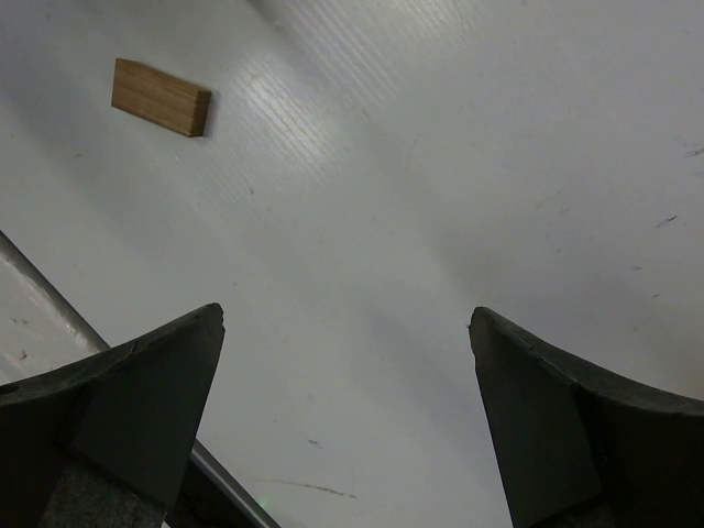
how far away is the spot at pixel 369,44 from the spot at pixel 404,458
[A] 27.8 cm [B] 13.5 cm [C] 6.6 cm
[A]

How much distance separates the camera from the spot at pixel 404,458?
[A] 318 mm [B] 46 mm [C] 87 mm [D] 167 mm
[A]

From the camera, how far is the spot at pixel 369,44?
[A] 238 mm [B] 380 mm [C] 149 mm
[A]

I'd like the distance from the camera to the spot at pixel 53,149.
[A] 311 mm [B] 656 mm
[A]

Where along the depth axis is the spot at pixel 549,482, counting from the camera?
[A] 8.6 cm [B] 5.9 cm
[A]

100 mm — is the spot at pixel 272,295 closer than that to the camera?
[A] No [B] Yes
[A]

